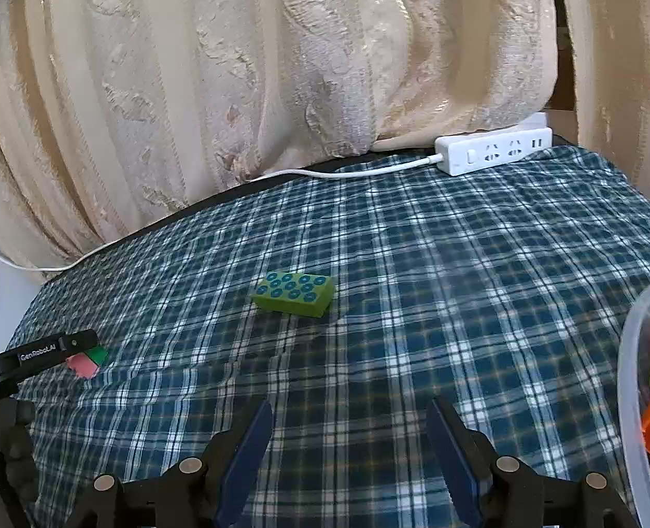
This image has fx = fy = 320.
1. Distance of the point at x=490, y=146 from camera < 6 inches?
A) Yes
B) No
B) No
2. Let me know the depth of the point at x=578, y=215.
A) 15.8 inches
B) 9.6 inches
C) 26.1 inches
B) 9.6 inches
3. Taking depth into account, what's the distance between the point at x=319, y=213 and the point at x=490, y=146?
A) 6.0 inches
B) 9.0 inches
B) 9.0 inches
